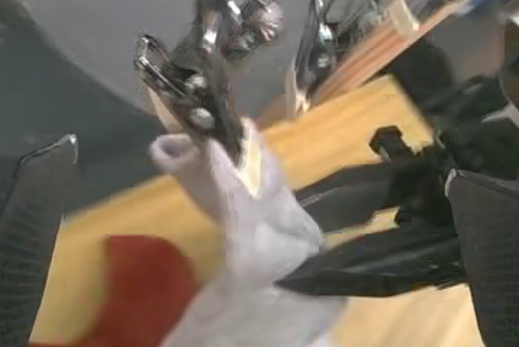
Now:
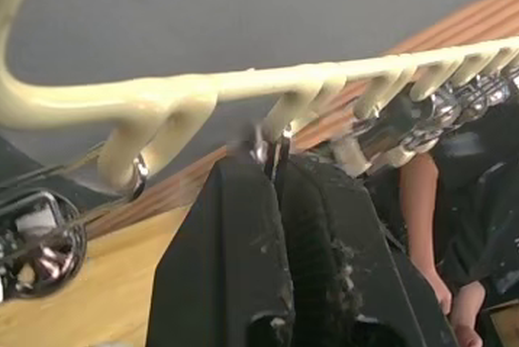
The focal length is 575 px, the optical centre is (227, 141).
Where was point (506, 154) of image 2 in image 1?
out of view
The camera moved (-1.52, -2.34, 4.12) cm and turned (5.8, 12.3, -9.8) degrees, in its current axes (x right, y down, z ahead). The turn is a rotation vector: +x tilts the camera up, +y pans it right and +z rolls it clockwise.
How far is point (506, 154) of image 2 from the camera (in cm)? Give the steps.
In image 1: out of view, so can't triangulate
Estimated depth ≈ 109.6 cm
